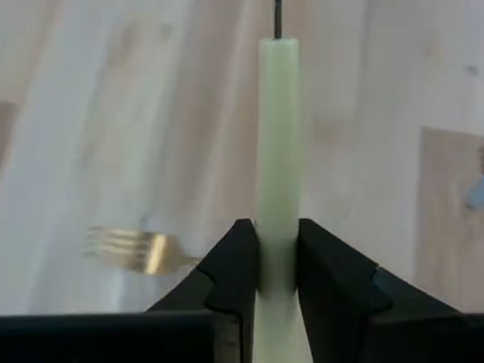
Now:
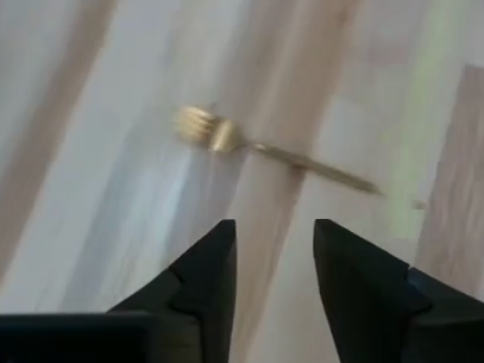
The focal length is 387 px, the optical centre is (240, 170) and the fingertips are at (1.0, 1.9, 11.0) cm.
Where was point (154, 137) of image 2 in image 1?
[73, 265]
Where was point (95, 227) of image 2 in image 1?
out of view
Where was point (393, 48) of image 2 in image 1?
[336, 124]
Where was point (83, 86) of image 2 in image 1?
out of view
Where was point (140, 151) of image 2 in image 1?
[59, 282]
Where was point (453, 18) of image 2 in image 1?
[398, 80]
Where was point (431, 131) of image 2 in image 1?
[399, 211]
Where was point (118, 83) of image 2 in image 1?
[24, 206]
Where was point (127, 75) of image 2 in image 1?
[35, 194]
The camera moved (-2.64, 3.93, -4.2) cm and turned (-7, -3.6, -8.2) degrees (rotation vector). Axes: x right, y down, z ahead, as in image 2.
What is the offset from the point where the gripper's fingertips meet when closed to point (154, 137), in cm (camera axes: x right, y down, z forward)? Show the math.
In image 1: (73, 265)
Lens distortion: small
Corrected for the turn = (73, 265) rotated by (7, 3.6, 8.2) degrees = (96, 193)
Disparity in x = 96 − 154 = -58 px
Pixels from centre = 96 − 240 = -144 px
Depth = (focal length × move right − pixels from centre × move ahead) / disparity = (387 × (-2.64) − (-144) × (-4.2)) / (-58) = (-1021.68 − 604.8) / (-58) = -1626.48 / (-58) = 28.0 cm
Right of the camera = (x − centre x) × depth / focal length = (154 − 240) × 28.0 / 387 = -6.2 cm
Down from the camera = (y − centre y) × depth / focal length = (137 − 170) × 28.0 / 387 = -2.4 cm
From the fingertips = (right, down, depth) − fingertips = (-6.2, -2.4, 28.0) − (1.0, 1.9, 11.0) = (-7.2, -4.3, 17.0) cm
Between the fingers? no
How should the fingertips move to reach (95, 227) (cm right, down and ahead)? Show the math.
In image 1: out of view, so can't triangulate
Depth by eye ≈ 26.7 cm
Right of the camera = (x − centre x) × depth / focal length = (95 − 240) × 26.7 / 387 = -10.0 cm
Down from the camera = (y − centre y) × depth / focal length = (227 − 170) × 26.7 / 387 = 3.9 cm
From the fingertips = (right, down, depth) − fingertips = (-10.0, 3.9, 26.7) − (1.0, 1.9, 11.0) = (-11.0, 2.0, 15.7) cm
Between the fingers? no
